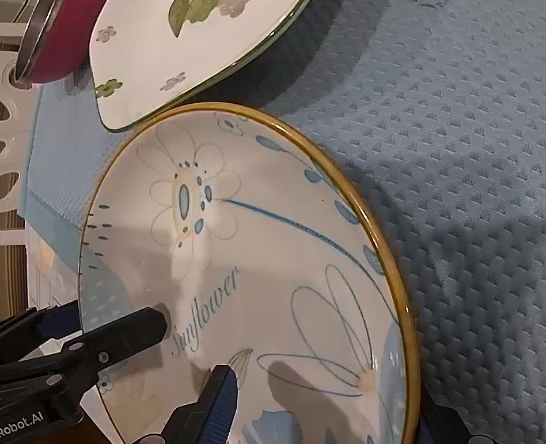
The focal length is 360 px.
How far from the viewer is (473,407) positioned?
86 mm

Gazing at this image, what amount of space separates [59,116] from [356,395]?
34.1cm

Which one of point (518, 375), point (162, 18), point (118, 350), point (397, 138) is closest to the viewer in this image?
point (518, 375)

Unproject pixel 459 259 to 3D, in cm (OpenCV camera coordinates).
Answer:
(5.3, 0.9, 9.1)

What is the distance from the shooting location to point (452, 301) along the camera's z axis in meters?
0.09

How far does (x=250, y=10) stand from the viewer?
5.51 inches

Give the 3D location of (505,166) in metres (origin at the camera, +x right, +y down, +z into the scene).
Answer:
(0.064, -0.018, 0.084)

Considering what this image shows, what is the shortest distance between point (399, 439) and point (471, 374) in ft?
0.10

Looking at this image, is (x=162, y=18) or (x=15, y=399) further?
(x=162, y=18)

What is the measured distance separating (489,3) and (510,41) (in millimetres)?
16

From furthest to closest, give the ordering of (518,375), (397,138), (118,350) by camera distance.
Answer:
(118,350) > (397,138) > (518,375)

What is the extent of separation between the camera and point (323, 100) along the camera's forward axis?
122 mm

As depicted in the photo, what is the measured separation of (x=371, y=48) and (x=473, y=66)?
0.04 meters

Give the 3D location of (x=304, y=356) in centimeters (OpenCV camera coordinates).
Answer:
(1.1, 4.7, 11.9)

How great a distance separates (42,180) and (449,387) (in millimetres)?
381

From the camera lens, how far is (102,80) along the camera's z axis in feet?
0.59

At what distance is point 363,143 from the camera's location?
0.11 meters

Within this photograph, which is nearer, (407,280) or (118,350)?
(407,280)

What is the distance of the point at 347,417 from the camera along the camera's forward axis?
0.10m

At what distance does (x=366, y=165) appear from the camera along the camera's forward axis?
11.1 centimetres

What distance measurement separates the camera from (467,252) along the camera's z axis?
0.09 m

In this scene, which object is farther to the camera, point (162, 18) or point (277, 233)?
point (162, 18)
